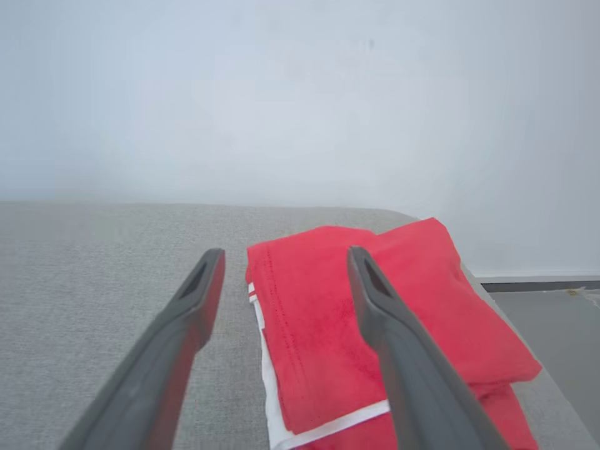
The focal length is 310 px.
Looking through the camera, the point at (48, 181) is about 511 millimetres away.
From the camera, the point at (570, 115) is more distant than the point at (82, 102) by 96 millimetres.
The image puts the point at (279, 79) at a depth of 471 millimetres.
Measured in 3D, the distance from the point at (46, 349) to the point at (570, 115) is 802 millimetres.
